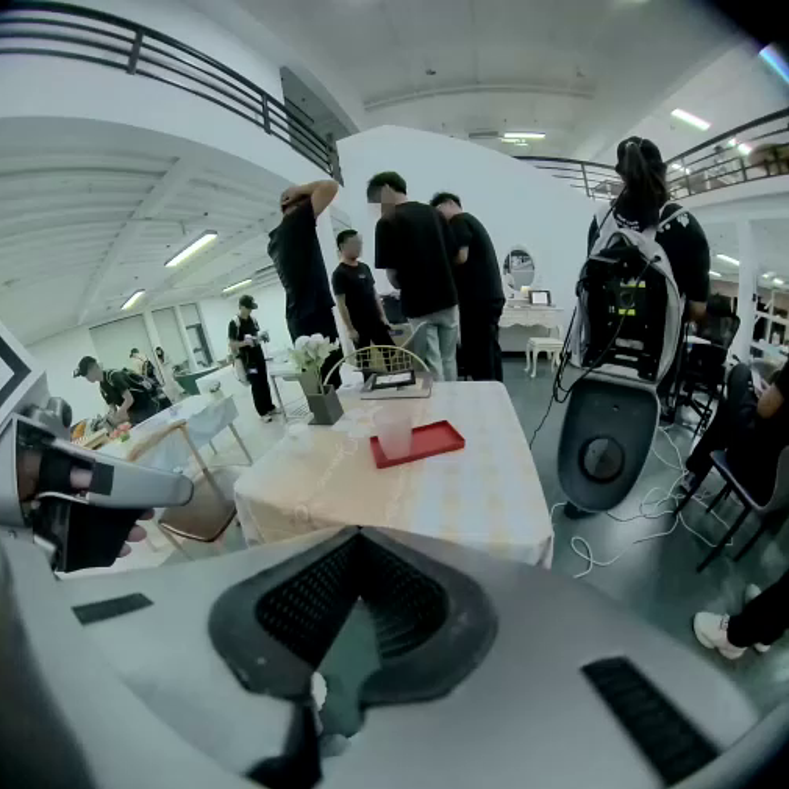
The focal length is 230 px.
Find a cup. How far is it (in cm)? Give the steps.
Position in the image: (392, 424)
Endpoints: (393, 406), (393, 458)
Size in pixels = 458 - 406 = 52 px
Actual size ≈ 10.5 cm
Depth = focal length · actual size / size in pixels = 230 · 10.5 / 52 = 46.4 cm
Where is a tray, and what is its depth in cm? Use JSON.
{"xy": [438, 438], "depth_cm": 52.0}
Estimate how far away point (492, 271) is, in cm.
134.3
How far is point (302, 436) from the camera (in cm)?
53.9
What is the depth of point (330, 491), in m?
0.429
